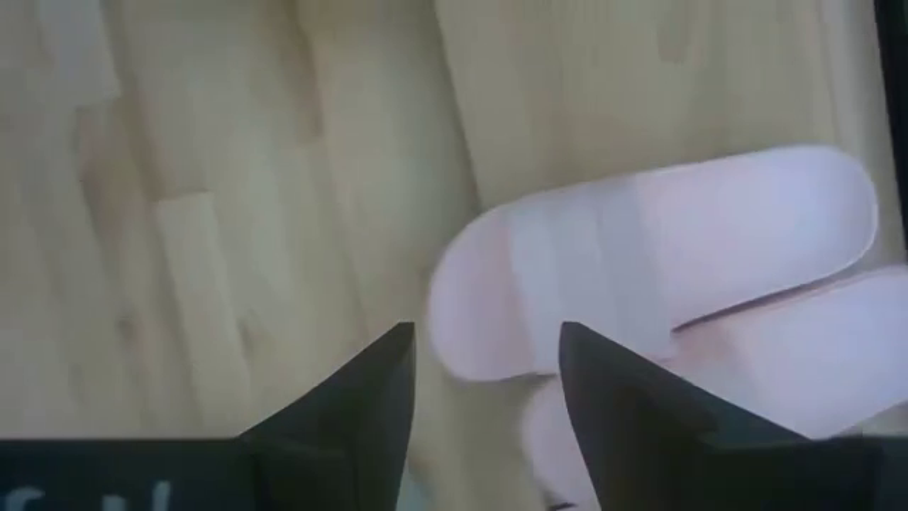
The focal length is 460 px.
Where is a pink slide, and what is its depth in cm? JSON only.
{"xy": [626, 254], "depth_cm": 22.4}
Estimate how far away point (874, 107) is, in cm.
30.8
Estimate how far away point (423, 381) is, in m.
0.34
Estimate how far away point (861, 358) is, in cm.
25.1
